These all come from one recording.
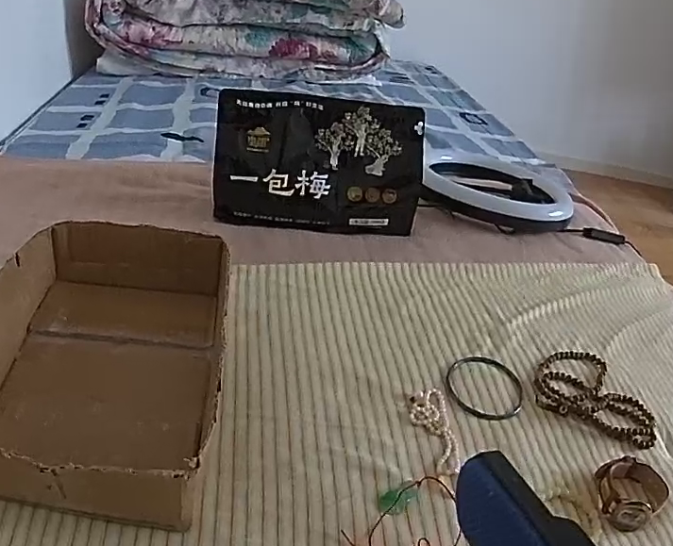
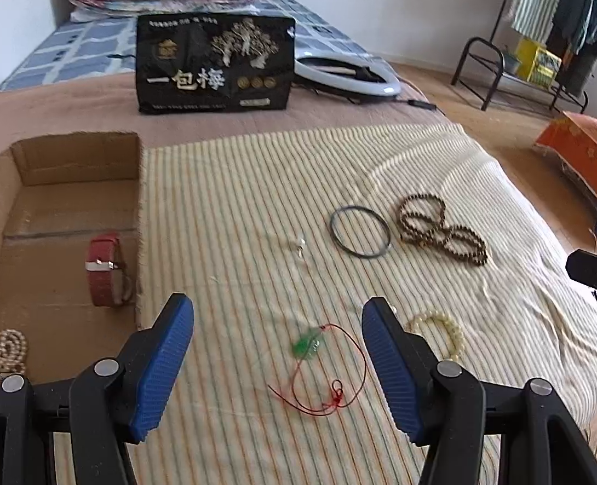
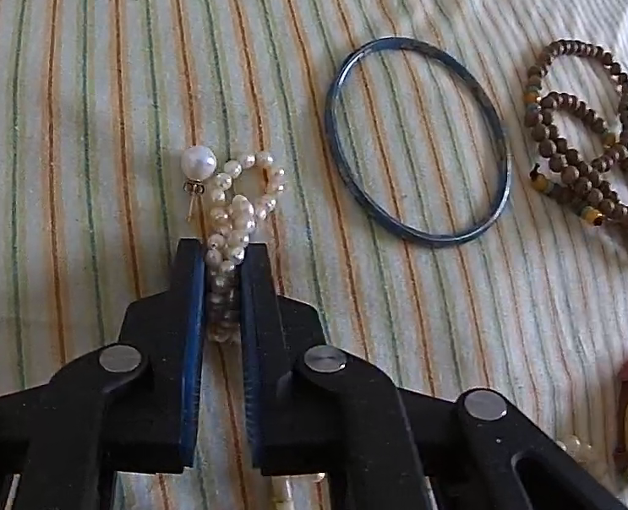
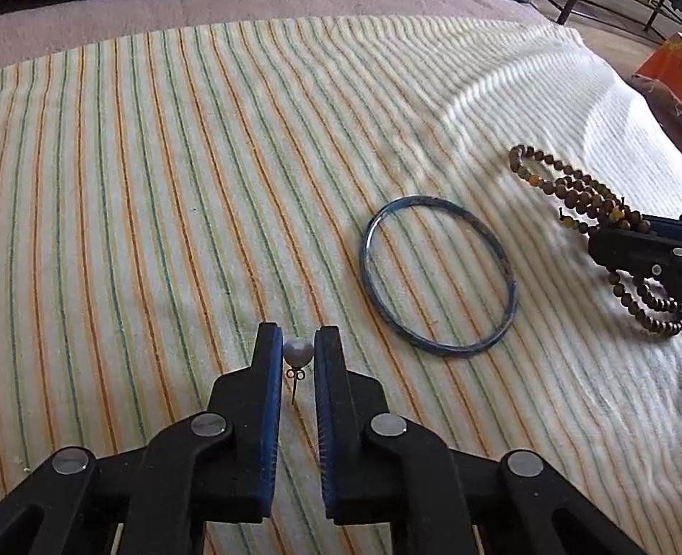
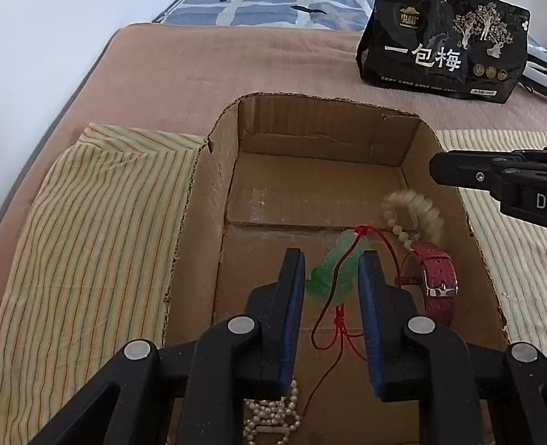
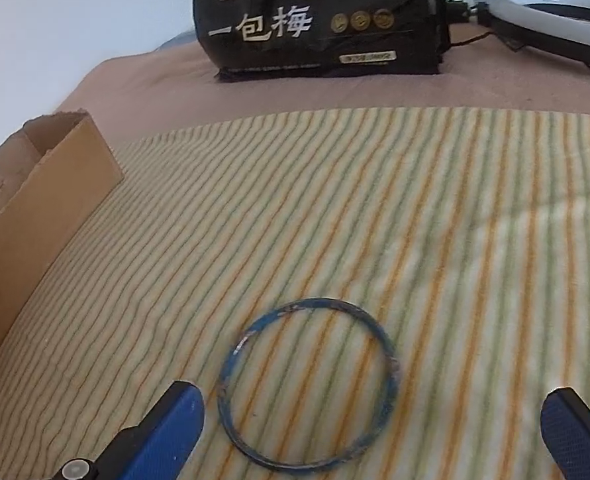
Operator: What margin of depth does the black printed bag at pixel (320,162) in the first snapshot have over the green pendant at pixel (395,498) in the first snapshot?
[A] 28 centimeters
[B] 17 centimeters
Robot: A
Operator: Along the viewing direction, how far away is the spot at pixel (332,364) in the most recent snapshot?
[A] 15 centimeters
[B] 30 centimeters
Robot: A
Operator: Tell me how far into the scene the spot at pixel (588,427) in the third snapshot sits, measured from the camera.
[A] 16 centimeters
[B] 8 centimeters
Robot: A
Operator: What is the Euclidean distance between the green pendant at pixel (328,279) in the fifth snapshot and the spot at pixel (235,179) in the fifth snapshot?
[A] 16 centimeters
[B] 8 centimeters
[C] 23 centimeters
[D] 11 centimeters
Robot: A
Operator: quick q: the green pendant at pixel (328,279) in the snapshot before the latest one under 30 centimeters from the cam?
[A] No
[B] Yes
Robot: B
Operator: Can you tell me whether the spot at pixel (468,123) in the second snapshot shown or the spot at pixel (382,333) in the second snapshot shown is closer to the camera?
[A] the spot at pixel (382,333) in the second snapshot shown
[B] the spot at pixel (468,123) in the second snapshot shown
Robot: A
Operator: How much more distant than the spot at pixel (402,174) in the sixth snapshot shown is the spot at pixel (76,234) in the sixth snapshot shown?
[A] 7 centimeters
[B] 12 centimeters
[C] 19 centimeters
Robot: A
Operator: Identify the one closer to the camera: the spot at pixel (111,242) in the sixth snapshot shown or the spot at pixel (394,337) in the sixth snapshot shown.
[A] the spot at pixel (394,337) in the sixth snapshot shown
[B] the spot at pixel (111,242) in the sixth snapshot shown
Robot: A
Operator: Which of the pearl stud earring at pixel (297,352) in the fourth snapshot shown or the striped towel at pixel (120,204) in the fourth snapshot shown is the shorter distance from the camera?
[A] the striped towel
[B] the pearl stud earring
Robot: B
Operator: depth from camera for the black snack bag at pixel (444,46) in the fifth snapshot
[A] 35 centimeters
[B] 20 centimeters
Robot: A
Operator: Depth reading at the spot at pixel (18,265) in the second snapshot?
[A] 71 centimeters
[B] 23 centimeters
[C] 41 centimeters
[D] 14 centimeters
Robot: B
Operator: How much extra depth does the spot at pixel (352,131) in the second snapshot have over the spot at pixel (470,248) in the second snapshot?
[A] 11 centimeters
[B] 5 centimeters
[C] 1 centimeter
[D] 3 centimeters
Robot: A
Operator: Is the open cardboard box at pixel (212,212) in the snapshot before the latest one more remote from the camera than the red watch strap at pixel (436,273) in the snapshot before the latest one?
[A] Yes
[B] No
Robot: A
